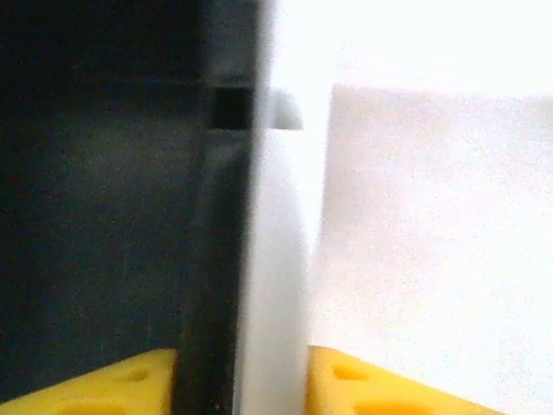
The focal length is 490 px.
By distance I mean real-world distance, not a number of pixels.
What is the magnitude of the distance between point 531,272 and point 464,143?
0.04 meters

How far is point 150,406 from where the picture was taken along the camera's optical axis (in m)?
0.07

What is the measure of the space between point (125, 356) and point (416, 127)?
0.12m

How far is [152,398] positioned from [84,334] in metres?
0.10

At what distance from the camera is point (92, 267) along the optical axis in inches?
6.09

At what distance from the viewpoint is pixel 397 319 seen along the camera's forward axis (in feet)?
0.50

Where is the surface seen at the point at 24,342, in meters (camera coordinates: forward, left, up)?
(0.155, 0.084, -0.045)

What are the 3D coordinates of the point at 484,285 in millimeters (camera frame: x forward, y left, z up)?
(152, -63, -23)

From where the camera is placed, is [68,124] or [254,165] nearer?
[254,165]

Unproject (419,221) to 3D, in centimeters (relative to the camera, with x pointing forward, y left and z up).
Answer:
(15.3, -4.4, -0.4)

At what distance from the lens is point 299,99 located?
0.08m

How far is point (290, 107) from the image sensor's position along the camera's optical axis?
7.5cm

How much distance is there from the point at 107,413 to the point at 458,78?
5.17 inches

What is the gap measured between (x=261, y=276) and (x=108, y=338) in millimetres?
101

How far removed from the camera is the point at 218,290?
0.08 metres

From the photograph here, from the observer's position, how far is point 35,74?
0.15 meters

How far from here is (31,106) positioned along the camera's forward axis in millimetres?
155

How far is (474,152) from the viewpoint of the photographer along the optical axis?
0.15 meters

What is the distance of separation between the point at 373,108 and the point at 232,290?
9.0 centimetres

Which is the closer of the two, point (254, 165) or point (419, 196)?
point (254, 165)
